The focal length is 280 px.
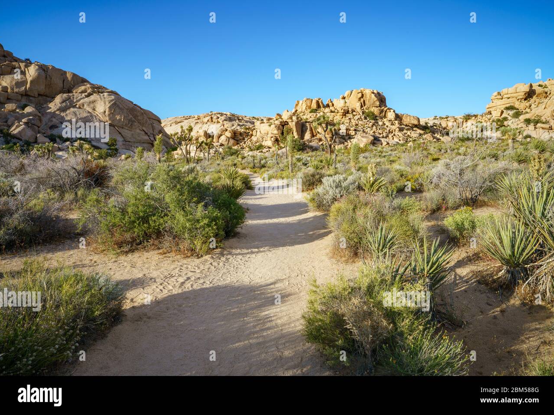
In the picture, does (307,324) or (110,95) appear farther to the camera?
(110,95)

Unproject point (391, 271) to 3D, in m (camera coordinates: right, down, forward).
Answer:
(1.77, 0.99, 4.37)

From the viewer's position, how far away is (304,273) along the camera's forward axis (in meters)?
6.46

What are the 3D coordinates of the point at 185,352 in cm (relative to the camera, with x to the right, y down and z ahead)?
(-122, 195, 382)

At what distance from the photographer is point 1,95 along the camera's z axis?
4391cm

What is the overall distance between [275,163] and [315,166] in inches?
483

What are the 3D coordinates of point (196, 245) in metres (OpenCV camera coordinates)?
(-2.03, 0.96, 7.24)

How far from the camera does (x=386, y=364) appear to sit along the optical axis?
320 cm

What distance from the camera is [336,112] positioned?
6315 cm

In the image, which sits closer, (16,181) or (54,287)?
(54,287)

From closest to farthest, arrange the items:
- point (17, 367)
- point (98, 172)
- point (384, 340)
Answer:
point (17, 367) → point (384, 340) → point (98, 172)

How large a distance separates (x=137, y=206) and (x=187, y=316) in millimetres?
3982

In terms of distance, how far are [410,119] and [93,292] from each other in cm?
6751

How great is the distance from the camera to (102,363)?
11.5ft

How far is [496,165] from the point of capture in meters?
10.6

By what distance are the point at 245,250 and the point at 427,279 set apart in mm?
4811

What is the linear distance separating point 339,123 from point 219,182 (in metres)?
27.3

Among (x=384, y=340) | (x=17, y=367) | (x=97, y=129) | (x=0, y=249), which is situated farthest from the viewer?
(x=97, y=129)

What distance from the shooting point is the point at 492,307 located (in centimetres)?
464

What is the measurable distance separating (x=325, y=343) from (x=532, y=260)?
3.93 metres

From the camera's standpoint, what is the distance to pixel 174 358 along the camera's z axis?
3698mm

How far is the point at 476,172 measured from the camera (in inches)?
384

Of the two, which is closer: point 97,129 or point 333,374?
point 333,374
